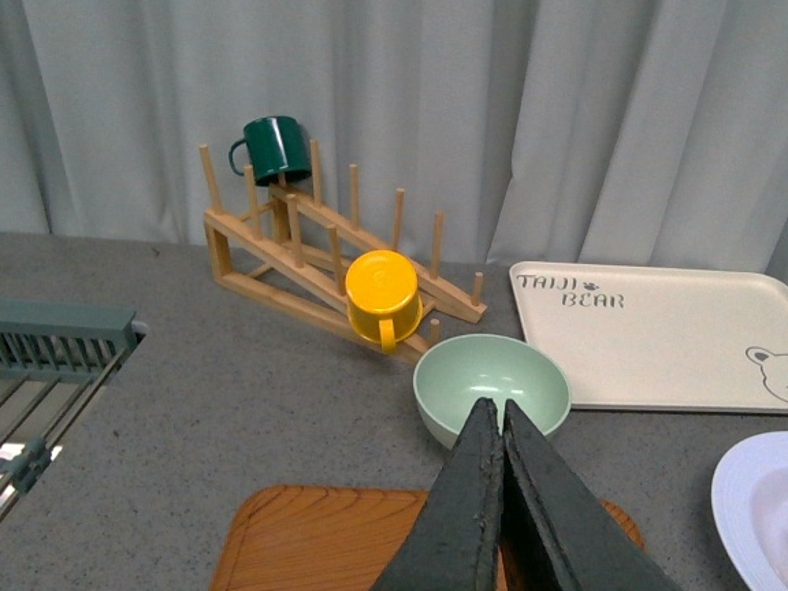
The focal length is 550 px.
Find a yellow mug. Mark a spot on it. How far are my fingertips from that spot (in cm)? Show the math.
Where the fingertips would meet: pixel (492, 418), depth ≈ 10.2 cm
Yellow mug: pixel (382, 296), depth ≈ 49.4 cm
Ahead = object depth - fingertip depth = 49.4 - 10.2 = 39.2 cm
Right of the fingertips ≈ -5.9 cm
Down from the fingertips ≈ -3.9 cm
Straight-line distance = √(ahead² + right² + down²) = √(39.2² + (-5.9)² + (-3.9)²) = 39.8 cm
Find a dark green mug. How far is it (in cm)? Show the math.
Position in the image: (274, 147)
Opposite edges: (265, 118), (272, 182)
Apparent span = √((272 - 265)² + (182 - 118)²) = 64 px
Actual span ≈ 7.5 cm
Depth = focal length × actual span / apparent span = 550 × 7.5 / 64 = 64.5 cm
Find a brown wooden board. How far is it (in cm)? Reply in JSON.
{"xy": [316, 556], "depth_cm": 37.6}
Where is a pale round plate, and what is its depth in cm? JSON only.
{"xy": [766, 509], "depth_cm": 43.0}
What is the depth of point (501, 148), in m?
0.678
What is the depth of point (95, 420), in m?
0.480
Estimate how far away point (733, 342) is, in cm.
64.2
